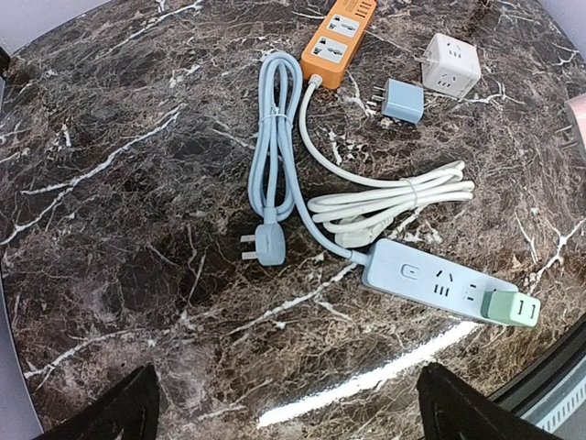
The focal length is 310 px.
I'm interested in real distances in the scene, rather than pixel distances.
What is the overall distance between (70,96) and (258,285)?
345 millimetres

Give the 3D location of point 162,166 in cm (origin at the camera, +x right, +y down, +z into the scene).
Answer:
(-12.7, -5.7, 30.6)

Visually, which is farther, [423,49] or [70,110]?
[423,49]

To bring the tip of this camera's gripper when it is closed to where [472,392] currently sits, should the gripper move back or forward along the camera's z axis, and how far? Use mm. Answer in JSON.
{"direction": "back", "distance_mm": 25}

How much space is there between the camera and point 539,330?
0.277m

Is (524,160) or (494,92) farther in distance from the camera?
(494,92)

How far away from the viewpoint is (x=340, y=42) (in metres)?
0.316

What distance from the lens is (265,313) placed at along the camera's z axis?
27.7cm

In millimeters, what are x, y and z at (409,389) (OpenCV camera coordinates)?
(122, 164, 262)

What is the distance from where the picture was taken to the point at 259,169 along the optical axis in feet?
0.920

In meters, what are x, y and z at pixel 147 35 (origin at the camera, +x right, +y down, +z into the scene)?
(-0.188, -0.254, 0.350)

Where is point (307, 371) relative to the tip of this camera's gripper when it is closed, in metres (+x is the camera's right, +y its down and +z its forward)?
(0.018, 0.083, 0.173)

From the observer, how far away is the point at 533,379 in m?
0.261

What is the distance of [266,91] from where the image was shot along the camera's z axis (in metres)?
0.277

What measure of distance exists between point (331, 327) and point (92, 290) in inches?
9.44

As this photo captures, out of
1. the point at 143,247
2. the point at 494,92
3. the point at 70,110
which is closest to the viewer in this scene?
the point at 143,247

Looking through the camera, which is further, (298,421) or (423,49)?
(423,49)

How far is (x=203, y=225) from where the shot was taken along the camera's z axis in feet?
0.963

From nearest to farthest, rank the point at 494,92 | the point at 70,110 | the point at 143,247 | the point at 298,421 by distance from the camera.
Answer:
1. the point at 298,421
2. the point at 143,247
3. the point at 70,110
4. the point at 494,92

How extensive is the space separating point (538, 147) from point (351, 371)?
0.391 metres

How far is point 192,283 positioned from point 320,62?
0.260m

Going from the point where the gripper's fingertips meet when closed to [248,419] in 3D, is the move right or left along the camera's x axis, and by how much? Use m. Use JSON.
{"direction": "left", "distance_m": 0.037}

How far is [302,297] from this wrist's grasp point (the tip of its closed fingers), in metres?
0.190

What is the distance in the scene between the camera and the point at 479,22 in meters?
0.390

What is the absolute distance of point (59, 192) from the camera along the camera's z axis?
0.296 m

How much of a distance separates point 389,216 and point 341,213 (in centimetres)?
4.8

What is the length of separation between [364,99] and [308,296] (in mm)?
225
